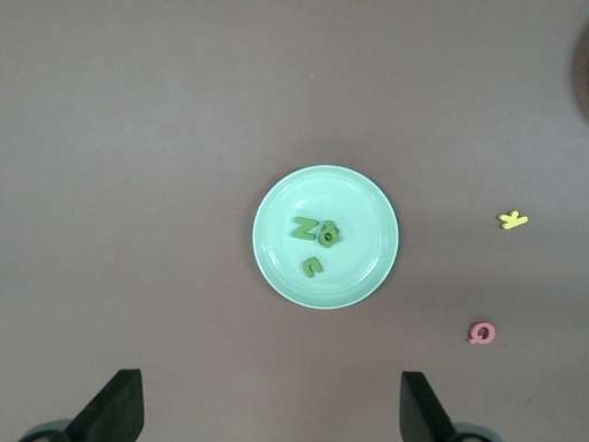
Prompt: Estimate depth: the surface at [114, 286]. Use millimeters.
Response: 650 millimeters

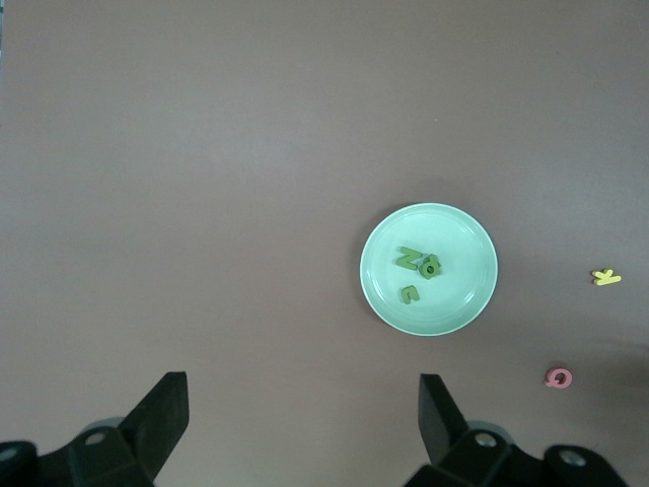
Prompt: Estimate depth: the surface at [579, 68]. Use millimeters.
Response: 549 millimeters

